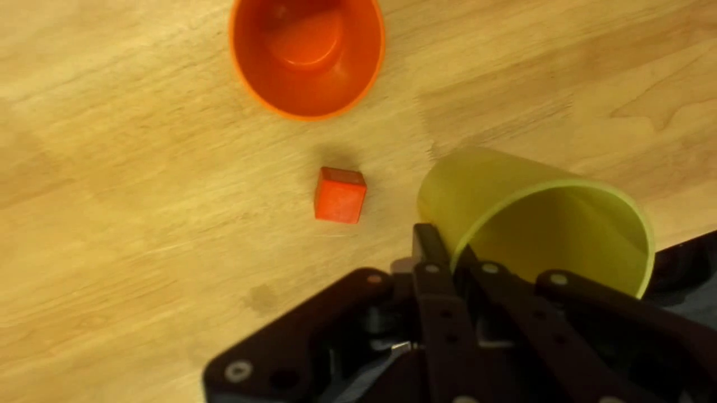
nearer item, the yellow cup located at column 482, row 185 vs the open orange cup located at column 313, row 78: The yellow cup.
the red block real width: 4.0 cm.
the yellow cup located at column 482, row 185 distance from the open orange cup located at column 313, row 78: 17.1 cm.
